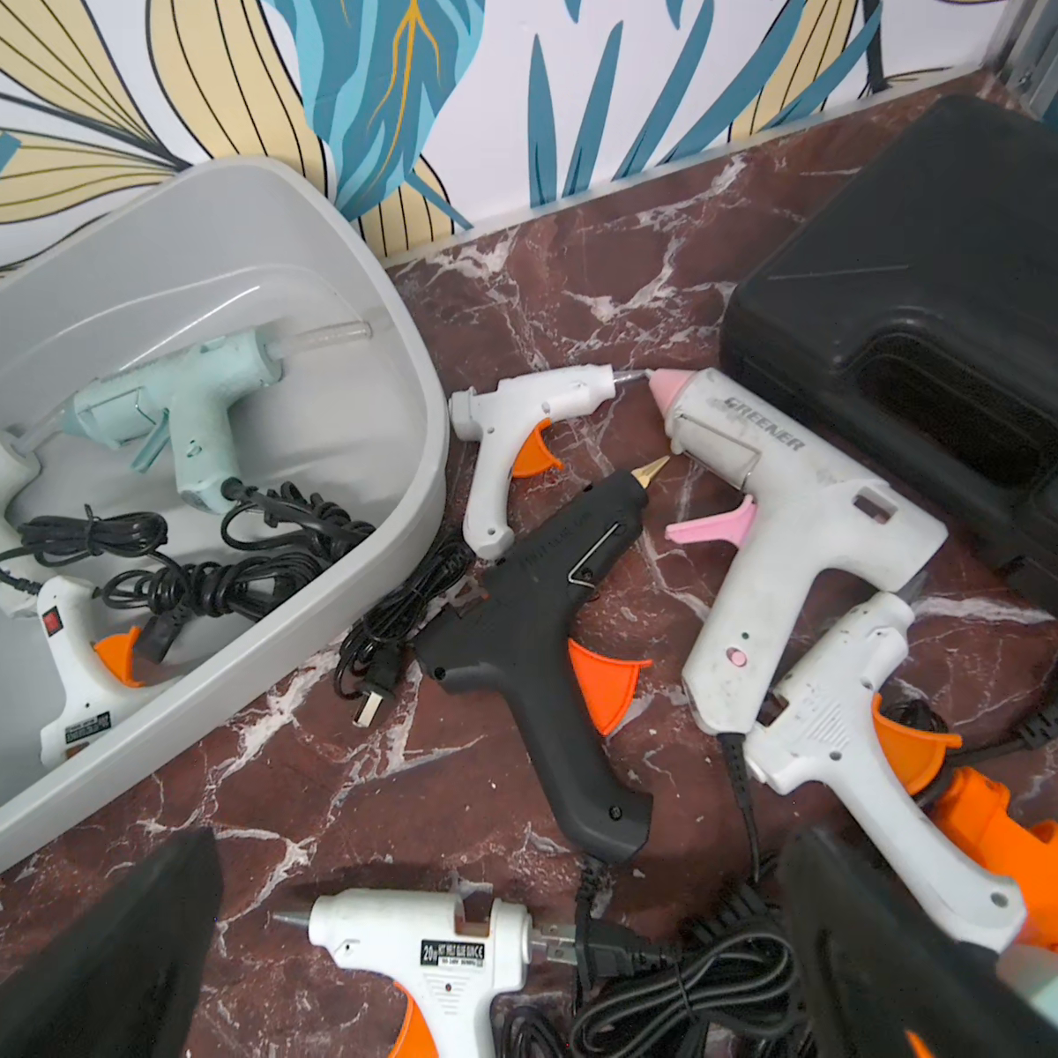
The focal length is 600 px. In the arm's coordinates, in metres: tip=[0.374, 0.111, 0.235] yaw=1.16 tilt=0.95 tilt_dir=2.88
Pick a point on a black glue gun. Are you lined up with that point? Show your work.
Black glue gun: pixel (534, 642)
Where the gripper would land if it went straight down: (587, 852)
Error right in the picture ≈ -0.020 m
Error up in the picture ≈ 0.087 m
Picture right, in the arm's axes = (cos(yaw), sin(yaw)) = (cos(1.16), sin(1.16)) = (0.399, 0.917)
Picture up, in the arm's axes = (-sin(yaw), cos(yaw)) = (-0.917, 0.399)
Move = error right × picture right + error up × picture up = -0.020 × (0.399, 0.917) + 0.087 × (-0.917, 0.399) = (-0.088, 0.016) m
Target = tip + move = (0.374, 0.111) + (-0.088, 0.016) = (0.286, 0.127) m
Length of the move = √((-0.088)² + 0.016²) = 0.089 m
Lined up (within 0.02 m)? 0.089 ≥ 0.02, so no
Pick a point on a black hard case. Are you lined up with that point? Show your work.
Black hard case: pixel (1037, 367)
Where the gripper would land if it went straight down: (587, 852)
Error right in the picture ≈ 0.214 m
Error up in the picture ≈ 0.180 m
Picture right, in the arm's axes = (cos(yaw), sin(yaw)) = (cos(1.16), sin(1.16)) = (0.399, 0.917)
Picture up, in the arm's axes = (-sin(yaw), cos(yaw)) = (-0.917, 0.399)
Move = error right × picture right + error up × picture up = 0.214 × (0.399, 0.917) + 0.180 × (-0.917, 0.399) = (-0.080, 0.268) m
Target = tip + move = (0.374, 0.111) + (-0.080, 0.268) = (0.294, 0.379) m
Length of the move = √((-0.080)² + 0.268²) = 0.280 m
Lined up (within 0.02 m)? 0.280 ≥ 0.02, so no
